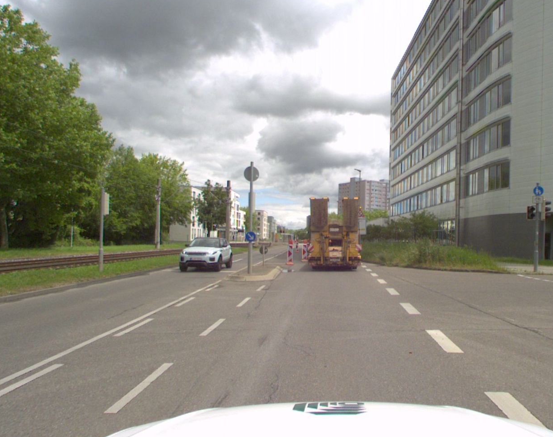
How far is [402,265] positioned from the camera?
22925 millimetres

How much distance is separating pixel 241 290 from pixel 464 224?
1316 inches

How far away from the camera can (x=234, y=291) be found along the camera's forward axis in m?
12.8

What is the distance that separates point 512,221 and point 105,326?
32.0 meters

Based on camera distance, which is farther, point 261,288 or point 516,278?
point 516,278

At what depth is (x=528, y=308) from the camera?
29.2ft

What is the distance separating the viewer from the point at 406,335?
21.8ft

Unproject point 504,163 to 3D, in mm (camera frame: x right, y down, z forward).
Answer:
(18321, -4328, 33259)

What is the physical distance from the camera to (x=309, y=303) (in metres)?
10.3

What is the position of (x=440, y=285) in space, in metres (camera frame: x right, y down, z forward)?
(5.42, 2.16, 13.69)

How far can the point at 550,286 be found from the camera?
1241 cm

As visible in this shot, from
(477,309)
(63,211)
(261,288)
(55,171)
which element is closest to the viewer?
(477,309)

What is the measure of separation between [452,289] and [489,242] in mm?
25451

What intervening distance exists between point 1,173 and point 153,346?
30039 mm

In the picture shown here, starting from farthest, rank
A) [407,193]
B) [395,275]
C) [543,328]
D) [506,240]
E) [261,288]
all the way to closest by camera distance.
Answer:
[407,193], [506,240], [395,275], [261,288], [543,328]

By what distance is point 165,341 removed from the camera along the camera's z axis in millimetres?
6641

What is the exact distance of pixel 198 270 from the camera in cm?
2148

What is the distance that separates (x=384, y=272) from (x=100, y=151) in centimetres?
2903

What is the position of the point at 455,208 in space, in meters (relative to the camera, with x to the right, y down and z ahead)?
(18.59, -0.99, 43.24)

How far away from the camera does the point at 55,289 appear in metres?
13.2

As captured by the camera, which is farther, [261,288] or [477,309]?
[261,288]

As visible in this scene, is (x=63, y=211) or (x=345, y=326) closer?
(x=345, y=326)

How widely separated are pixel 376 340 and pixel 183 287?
9.03 meters
